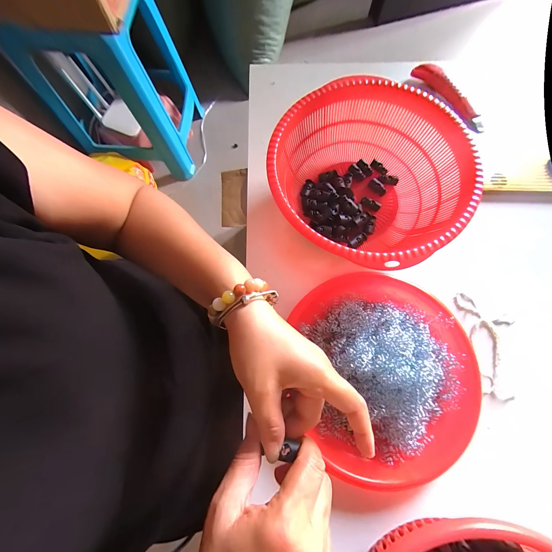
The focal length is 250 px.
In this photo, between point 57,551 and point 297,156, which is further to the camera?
point 297,156

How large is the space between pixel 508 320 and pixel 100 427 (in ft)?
1.48

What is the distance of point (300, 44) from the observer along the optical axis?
109.6cm

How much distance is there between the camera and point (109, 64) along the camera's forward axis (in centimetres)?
53.2

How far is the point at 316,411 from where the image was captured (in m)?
0.20

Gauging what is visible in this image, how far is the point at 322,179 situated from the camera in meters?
0.35

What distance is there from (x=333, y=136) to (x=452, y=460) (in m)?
0.42

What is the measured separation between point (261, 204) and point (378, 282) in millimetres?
196

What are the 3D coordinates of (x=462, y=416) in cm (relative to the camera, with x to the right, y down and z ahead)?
(20.9, 15.7, 27.7)

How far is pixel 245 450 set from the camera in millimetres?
186

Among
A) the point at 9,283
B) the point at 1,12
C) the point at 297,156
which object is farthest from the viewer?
the point at 1,12

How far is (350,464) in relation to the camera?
26.7cm

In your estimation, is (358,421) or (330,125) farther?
(330,125)

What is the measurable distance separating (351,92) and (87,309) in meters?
0.38

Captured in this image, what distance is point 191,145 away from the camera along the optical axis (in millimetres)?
1022

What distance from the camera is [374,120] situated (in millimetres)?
349

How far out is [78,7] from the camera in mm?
403

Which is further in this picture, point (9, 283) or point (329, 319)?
point (329, 319)

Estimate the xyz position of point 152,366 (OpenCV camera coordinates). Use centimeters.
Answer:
(-12.1, 8.8, 24.2)

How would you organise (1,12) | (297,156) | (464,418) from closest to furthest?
(464,418) → (297,156) → (1,12)

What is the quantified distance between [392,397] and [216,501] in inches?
7.45

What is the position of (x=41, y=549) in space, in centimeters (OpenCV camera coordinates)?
(-12.9, 15.0, 13.6)

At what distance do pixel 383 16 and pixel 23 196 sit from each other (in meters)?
1.71
